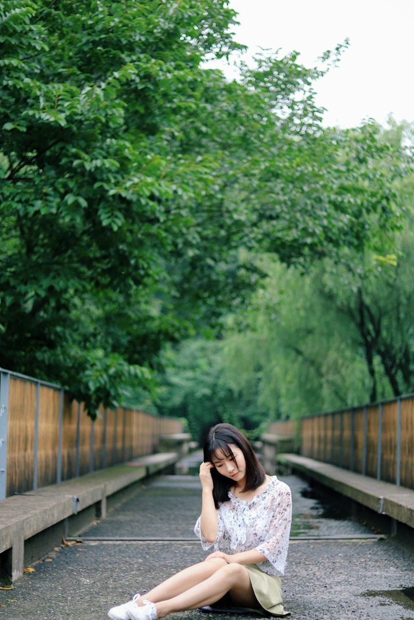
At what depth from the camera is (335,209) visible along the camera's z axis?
15774 millimetres

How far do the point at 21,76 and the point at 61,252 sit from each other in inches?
167

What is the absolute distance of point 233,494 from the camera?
232 inches

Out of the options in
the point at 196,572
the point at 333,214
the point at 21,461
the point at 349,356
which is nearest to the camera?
the point at 196,572

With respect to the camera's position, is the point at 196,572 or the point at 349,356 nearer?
the point at 196,572

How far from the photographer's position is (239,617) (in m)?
5.74

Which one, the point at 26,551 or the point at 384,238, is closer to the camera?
the point at 26,551

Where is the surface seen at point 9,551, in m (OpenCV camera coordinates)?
(-1.59, 1.95, 7.04)

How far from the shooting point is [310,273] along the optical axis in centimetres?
1891

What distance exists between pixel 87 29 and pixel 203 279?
25.5ft

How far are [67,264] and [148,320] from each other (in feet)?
15.5

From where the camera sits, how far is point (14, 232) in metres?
16.1

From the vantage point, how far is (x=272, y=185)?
15456 mm

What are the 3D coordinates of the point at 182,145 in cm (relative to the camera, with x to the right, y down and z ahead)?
(-44, -304, 1633)

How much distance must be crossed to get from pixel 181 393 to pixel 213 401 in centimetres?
244

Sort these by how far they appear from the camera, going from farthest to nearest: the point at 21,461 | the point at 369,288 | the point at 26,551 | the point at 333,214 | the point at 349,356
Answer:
the point at 349,356 → the point at 369,288 → the point at 333,214 → the point at 21,461 → the point at 26,551

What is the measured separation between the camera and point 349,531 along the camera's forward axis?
11.1m

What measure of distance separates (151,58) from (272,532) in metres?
7.77

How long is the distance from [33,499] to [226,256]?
29.1 feet

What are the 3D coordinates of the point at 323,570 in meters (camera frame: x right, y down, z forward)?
(1.05, 2.36, 7.82)

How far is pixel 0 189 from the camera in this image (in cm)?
1072

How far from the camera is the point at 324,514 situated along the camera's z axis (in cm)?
1342

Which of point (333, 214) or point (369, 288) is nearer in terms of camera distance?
point (333, 214)
